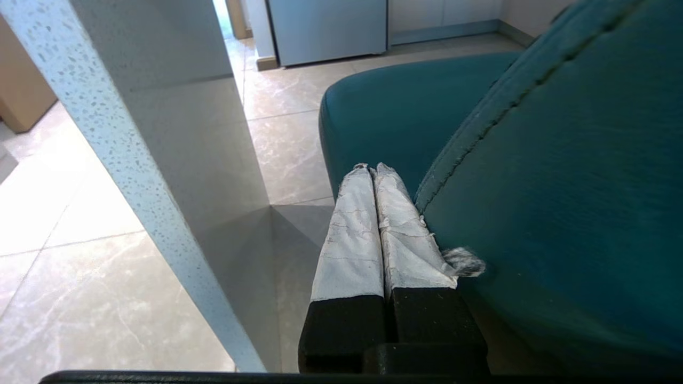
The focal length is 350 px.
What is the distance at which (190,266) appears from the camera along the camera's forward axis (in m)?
0.395

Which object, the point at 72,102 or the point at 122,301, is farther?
the point at 122,301

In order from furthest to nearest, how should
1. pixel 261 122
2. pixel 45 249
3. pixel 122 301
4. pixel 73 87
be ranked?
1. pixel 261 122
2. pixel 45 249
3. pixel 122 301
4. pixel 73 87

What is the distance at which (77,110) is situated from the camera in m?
0.259

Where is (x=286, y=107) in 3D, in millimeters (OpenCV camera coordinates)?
(-267, -435, 1695)

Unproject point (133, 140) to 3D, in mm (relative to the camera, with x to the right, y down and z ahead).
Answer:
(-171, -46, 284)

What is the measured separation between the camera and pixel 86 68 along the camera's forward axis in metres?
0.242

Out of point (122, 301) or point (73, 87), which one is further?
point (122, 301)

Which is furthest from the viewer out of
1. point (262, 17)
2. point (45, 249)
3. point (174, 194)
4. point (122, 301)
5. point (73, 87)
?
point (262, 17)

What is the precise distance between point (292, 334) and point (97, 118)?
0.701 meters

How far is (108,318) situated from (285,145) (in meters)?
0.851

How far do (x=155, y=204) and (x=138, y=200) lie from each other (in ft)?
0.048

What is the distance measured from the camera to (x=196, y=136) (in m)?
0.444

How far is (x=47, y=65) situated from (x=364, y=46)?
2.002 metres

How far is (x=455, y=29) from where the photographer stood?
2184mm

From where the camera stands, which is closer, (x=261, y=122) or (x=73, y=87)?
(x=73, y=87)

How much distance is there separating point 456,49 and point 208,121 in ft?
6.315

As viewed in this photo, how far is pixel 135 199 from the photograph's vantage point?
1.062ft

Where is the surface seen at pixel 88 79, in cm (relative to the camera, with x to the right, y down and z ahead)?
(-18.1, -8.4, 24.6)

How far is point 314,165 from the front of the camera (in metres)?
1.339

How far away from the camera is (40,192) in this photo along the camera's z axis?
131.8 centimetres

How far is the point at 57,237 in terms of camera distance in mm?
1129

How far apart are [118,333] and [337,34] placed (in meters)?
1.763
